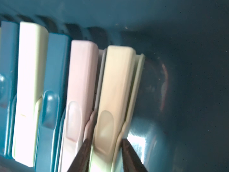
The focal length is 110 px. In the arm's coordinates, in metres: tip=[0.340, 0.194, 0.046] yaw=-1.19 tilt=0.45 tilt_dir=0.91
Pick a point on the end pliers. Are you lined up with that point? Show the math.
End pliers: at (115, 91)
Where the gripper would land: (106, 144)
Gap right in the image ≈ 0.007 m
Gap up in the image ≈ 0.045 m
Image right, in the arm's axes = (cos(yaw), sin(yaw)) = (cos(-1.19), sin(-1.19)) = (0.372, -0.928)
Image up, in the arm's axes = (-sin(yaw), cos(yaw)) = (0.928, 0.372)
Move = gap right * image right + gap up * image up = 0.007 * (0.372, -0.928) + 0.045 * (0.928, 0.372) = (0.044, 0.010) m
New position = tip + move = (0.340, 0.194) + (0.044, 0.010) = (0.384, 0.204) m
Length of the move = sqrt(0.044^2 + 0.010^2) = 0.045 m
Lined up (within 0.02 m)? 0.045 >= 0.02, so no
